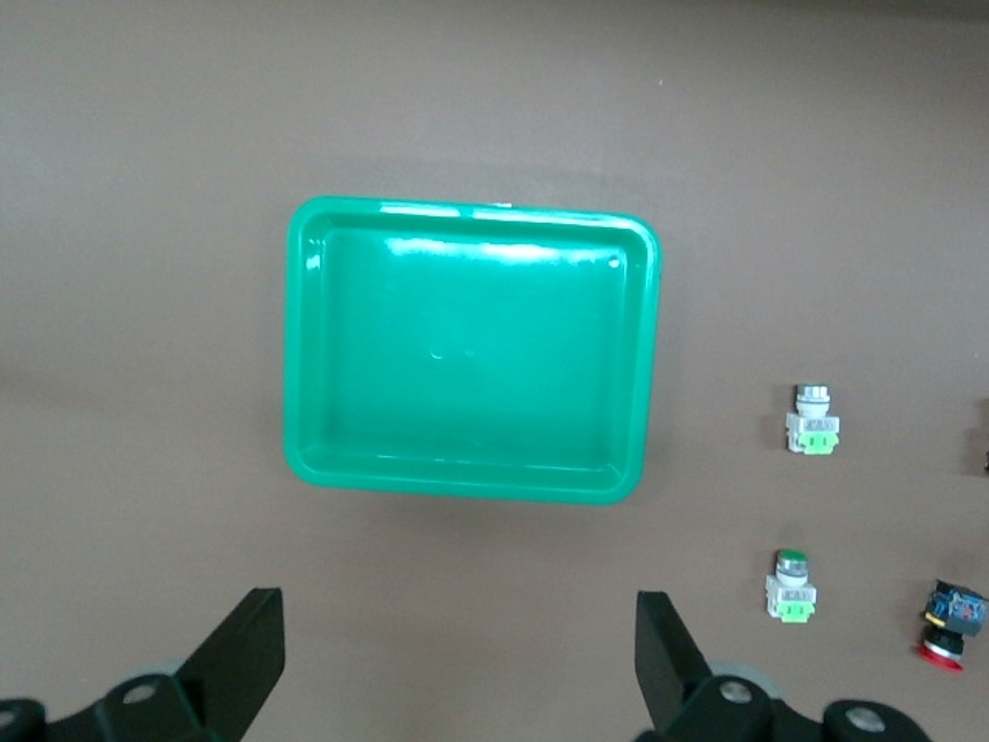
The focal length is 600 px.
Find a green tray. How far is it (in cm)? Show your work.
Pixel: (469, 343)
Opposite edges: (286, 339), (651, 360)
Apparent size = √((651 − 286)² + (360 − 339)²) = 366 px
Physical size ≈ 32.7 cm
Distance = focal length × physical size / apparent size = 600 × 32.7 / 366 = 53.6 cm
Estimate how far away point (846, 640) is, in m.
0.60
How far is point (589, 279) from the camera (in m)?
0.55
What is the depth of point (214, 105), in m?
0.54
